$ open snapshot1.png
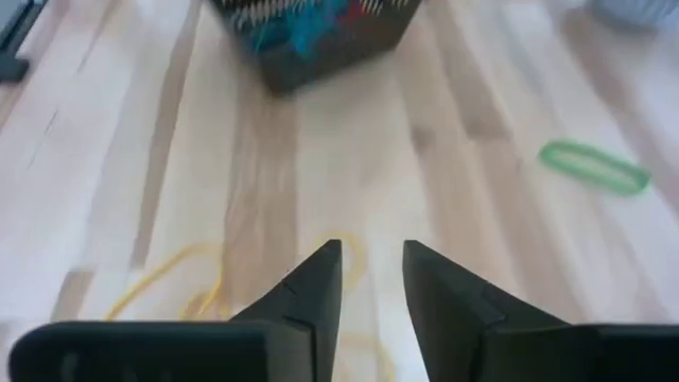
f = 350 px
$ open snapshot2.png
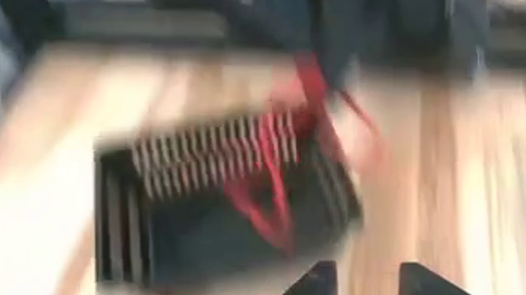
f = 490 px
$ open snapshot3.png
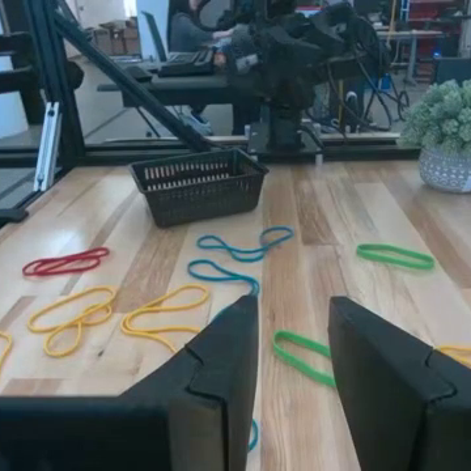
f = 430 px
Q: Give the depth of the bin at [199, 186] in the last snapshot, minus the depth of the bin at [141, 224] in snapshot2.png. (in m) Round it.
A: 0.16
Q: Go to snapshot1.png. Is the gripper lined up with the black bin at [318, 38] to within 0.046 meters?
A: nope
